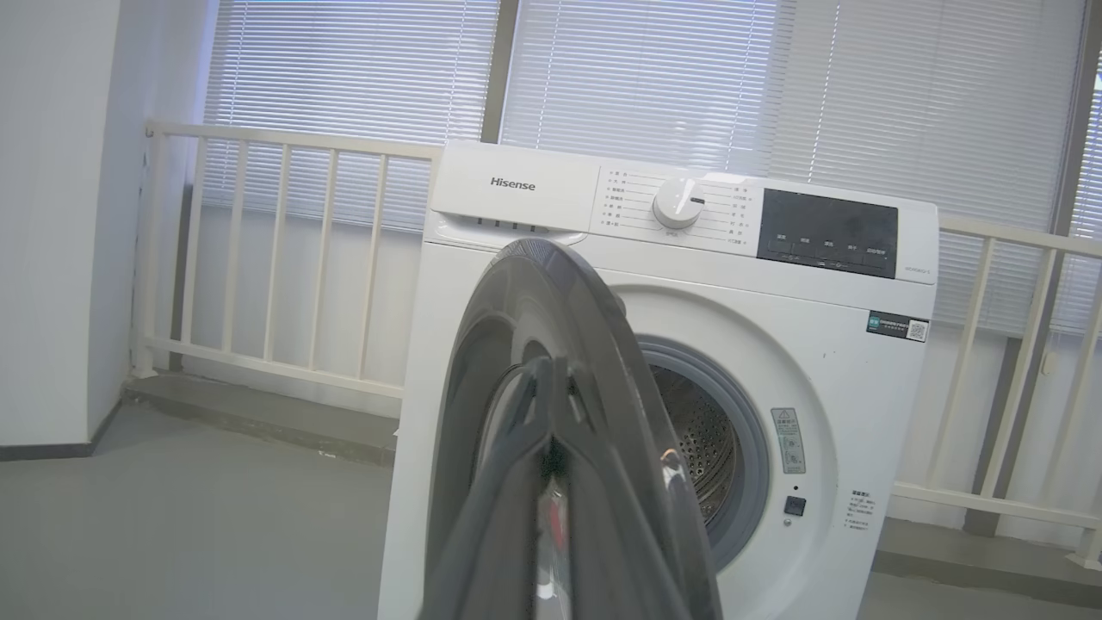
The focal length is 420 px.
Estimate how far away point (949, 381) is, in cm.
119.7
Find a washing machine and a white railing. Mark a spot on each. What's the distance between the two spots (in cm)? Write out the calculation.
Washing machine: at (770, 274), depth ~ 43.2 cm
White railing: at (151, 343), depth ~ 129.4 cm
Difference in the image plane ~ 150.9 cm
Depth difference = 129.4 - 43.2 = 86.2 cm
Distance = sqrt(difference in the image plane**2 + depth difference**2) = sqrt(150.9**2 + 86.2**2) = 173.8 cm
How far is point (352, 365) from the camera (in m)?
1.275
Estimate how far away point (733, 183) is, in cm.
44.2
